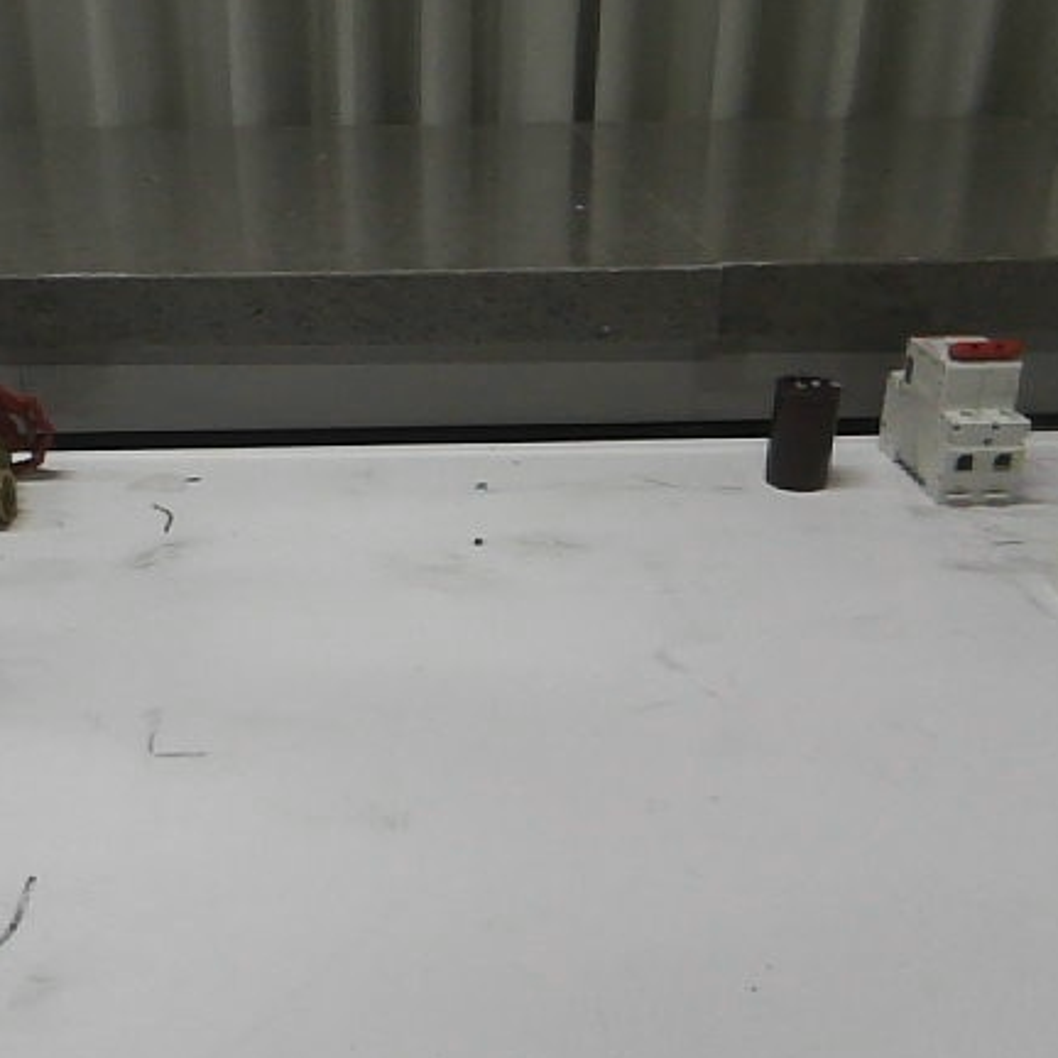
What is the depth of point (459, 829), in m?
0.366
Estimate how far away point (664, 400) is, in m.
0.659
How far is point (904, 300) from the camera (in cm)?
62.5
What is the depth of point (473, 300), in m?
0.620
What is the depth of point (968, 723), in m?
0.413
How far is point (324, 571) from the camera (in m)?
0.530
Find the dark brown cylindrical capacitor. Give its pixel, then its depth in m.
(802, 412), 0.573 m
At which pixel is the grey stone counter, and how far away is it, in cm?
(422, 275), 62.3 cm
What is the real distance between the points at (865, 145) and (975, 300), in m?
0.752
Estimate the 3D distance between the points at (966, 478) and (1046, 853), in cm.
25.4
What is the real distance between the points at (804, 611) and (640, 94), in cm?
89.9
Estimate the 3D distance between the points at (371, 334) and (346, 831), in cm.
32.8
